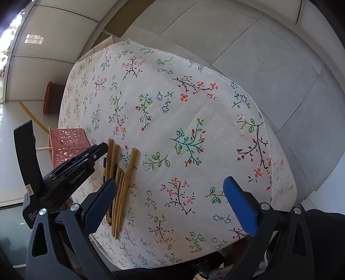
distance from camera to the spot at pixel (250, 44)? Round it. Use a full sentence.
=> The camera's distance to the spot at pixel (250, 44) comes out to 29 cm.
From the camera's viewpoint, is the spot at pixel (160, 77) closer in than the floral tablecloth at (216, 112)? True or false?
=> False
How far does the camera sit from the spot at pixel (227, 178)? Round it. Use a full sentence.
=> The camera is separated from the spot at pixel (227, 178) by 10 cm.
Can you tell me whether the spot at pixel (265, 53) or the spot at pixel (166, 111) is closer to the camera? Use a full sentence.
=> Between the spot at pixel (166, 111) and the spot at pixel (265, 53), the nearer to the camera turns out to be the spot at pixel (166, 111).
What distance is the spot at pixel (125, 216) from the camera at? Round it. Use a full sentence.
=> The spot at pixel (125, 216) sits 24 cm from the camera.
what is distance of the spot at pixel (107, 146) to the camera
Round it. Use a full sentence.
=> The distance from the camera to the spot at pixel (107, 146) is 21 cm.
